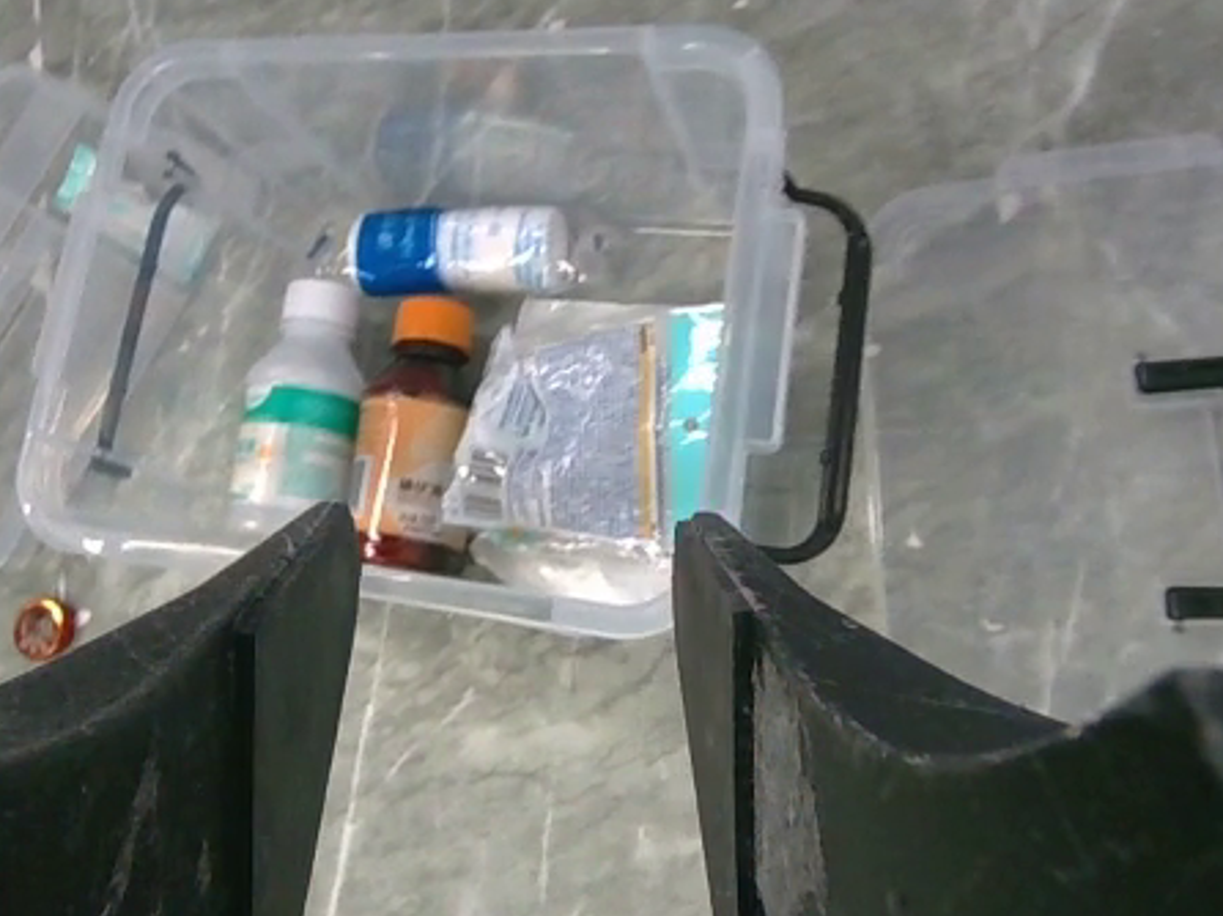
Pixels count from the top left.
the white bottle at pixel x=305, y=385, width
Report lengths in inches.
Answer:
Approximately 1.7 inches.
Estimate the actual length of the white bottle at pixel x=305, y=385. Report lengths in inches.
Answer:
Approximately 3.4 inches.
